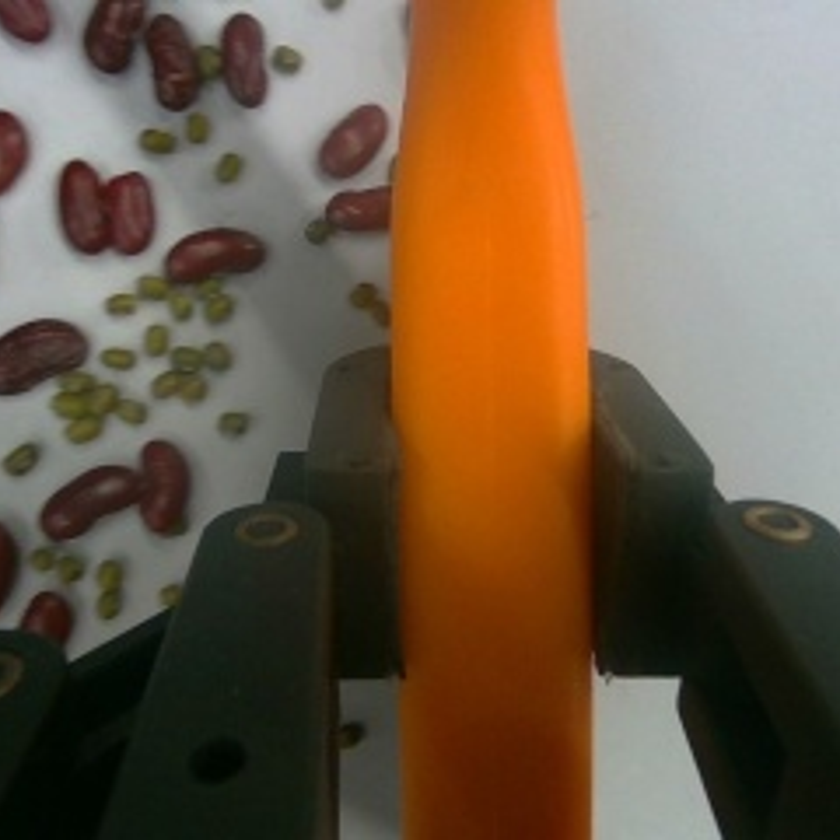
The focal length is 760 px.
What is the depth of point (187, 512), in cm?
12.9
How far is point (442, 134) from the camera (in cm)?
6.8
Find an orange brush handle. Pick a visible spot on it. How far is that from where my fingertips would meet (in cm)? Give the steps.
Where the fingertips would meet: at (479, 464), depth ≈ 11.2 cm
Orange brush handle: at (488, 232), depth ≈ 6.8 cm
Ahead = object depth - fingertip depth = 6.8 - 11.2 = -4.4 cm
Right of the fingertips ≈ -0.3 cm
Down from the fingertips ≈ -2.3 cm
Distance = sqrt(ahead^2 + right^2 + down^2) = sqrt((-4.4)^2 + (-0.3)^2 + (-2.3)^2) = 5.0 cm
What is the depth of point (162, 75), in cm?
12.8
